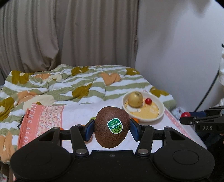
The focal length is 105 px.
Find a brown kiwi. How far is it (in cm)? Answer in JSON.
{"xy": [112, 126], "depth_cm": 12.8}
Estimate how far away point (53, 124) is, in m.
0.36
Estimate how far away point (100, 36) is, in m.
1.25
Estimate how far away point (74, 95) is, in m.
0.80
